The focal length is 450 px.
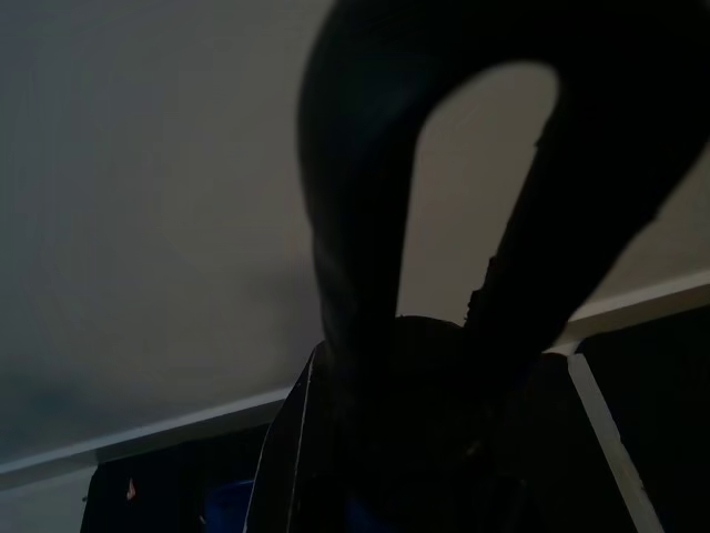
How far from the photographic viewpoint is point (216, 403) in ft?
2.27

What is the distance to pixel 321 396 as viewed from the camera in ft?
0.26

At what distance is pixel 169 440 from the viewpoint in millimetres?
775

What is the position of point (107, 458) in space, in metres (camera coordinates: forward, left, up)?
(0.814, 0.450, -0.361)

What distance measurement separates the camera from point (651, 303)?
0.57 m

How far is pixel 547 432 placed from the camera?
0.07 metres

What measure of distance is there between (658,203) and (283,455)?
6.5 cm

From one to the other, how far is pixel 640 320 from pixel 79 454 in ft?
3.08

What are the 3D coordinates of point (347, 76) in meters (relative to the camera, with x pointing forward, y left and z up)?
(0.044, 0.001, 0.018)

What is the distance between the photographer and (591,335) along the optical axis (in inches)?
25.38

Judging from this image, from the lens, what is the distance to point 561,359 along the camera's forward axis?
90mm

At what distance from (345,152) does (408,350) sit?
0.122 ft

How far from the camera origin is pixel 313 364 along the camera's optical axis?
85mm

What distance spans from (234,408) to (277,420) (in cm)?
68.0

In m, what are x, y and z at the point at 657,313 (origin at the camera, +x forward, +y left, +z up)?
(0.592, -0.403, -0.071)

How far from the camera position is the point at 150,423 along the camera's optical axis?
0.73m

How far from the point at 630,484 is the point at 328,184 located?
0.68 metres
